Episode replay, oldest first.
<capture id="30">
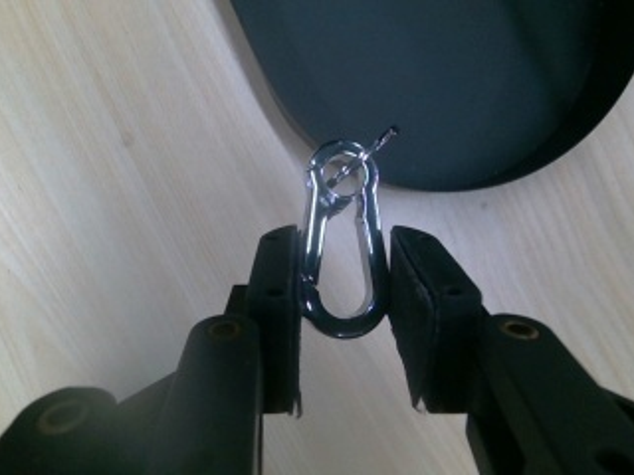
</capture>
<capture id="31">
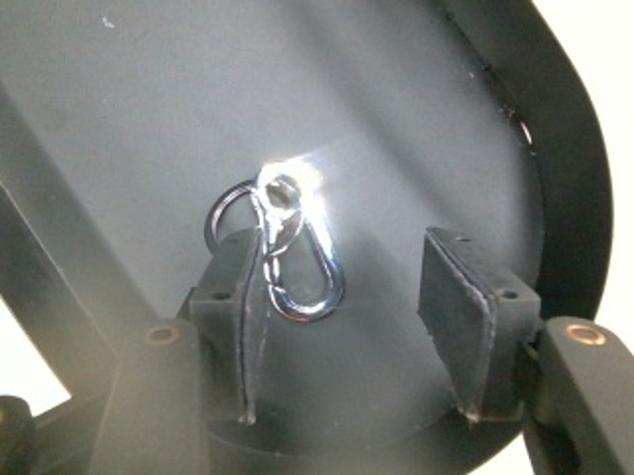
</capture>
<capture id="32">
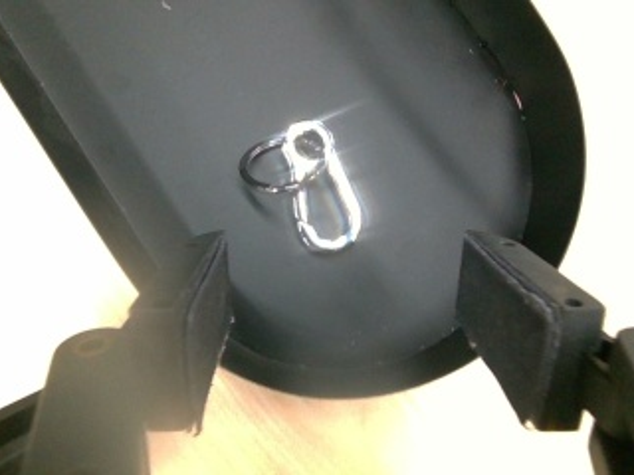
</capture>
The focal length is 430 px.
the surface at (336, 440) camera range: 16 cm
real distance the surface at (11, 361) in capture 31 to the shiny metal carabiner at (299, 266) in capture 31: 9 cm
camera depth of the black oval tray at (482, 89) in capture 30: 19 cm
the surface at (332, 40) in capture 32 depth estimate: 17 cm
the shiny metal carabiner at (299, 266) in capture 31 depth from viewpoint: 14 cm
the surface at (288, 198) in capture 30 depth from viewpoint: 19 cm
